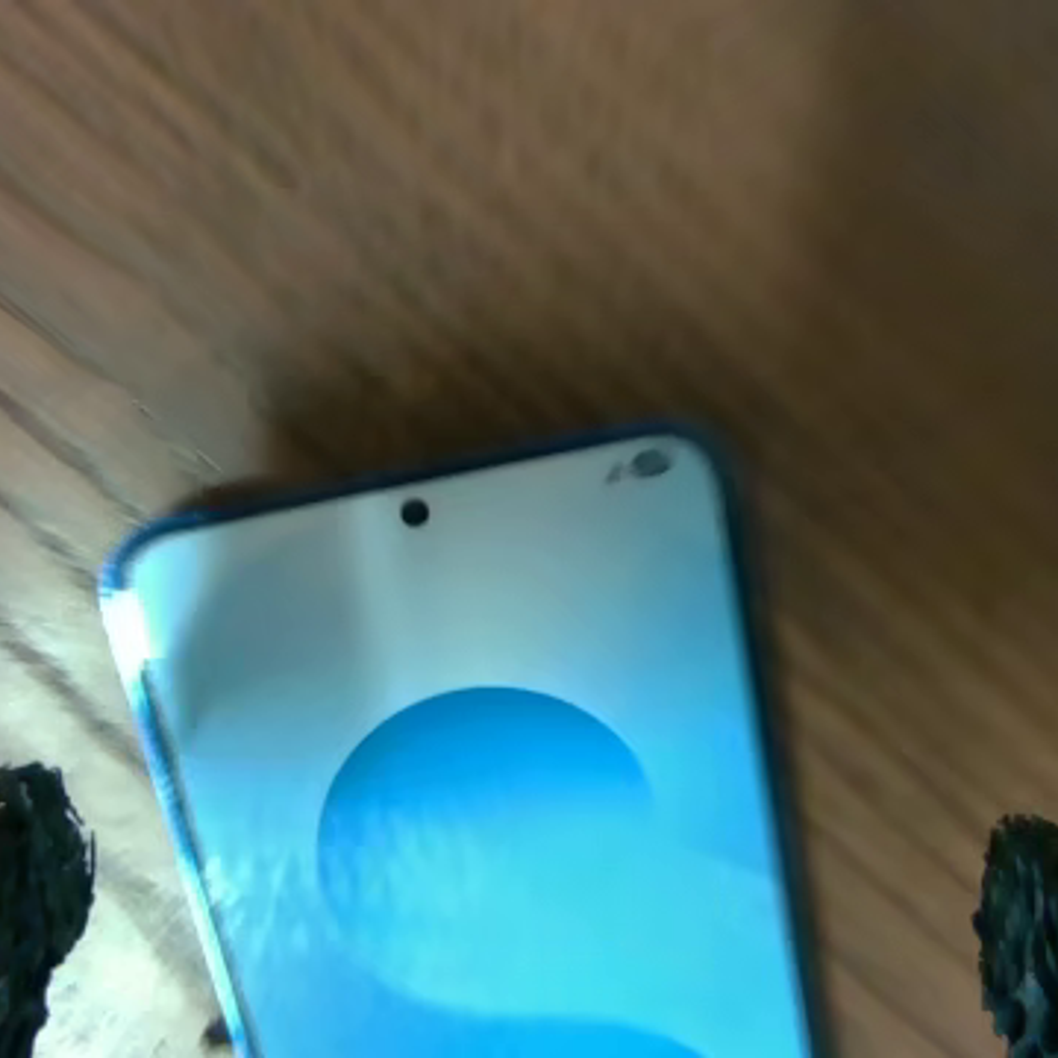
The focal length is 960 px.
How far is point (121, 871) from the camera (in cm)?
12.7
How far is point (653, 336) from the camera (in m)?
0.120
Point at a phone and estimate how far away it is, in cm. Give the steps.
Pixel: (439, 650)
Endpoints: (173, 843), (769, 732)
Size in the image = √((769 - 173)² + (843 - 732)²) = 606 px
Actual size ≈ 7.8 cm
Depth = focal length × actual size / size in the image = 960 × 7.8 / 606 = 12.4 cm
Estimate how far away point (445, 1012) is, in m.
0.128
